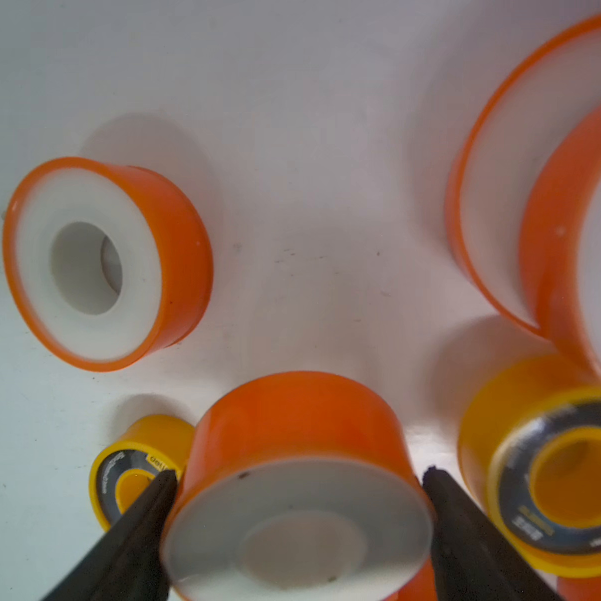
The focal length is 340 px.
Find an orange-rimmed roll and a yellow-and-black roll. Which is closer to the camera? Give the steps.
Orange-rimmed roll: pixel (296, 437), depth ≈ 6.8 cm
Yellow-and-black roll: pixel (130, 458), depth ≈ 13.7 cm
Compare the depths: 6.8 < 13.7
Answer: orange-rimmed roll
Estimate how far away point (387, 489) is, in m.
0.069
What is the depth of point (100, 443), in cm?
16.3
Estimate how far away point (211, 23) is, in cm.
11.5
